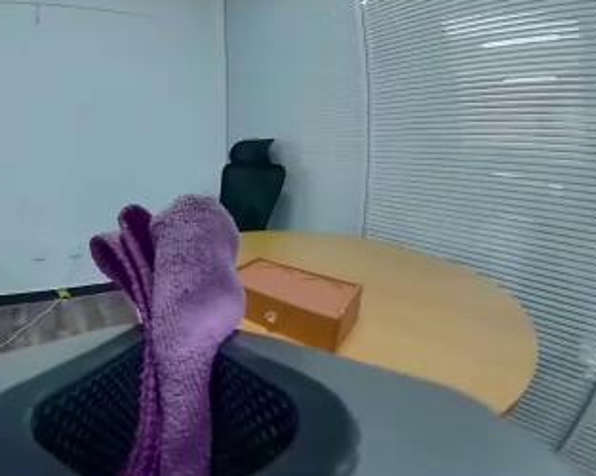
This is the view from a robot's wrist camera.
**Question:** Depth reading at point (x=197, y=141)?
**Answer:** 2.12 metres

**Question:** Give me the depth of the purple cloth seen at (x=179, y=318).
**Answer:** 0.08 metres

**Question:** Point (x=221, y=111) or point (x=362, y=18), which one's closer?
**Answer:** point (x=362, y=18)

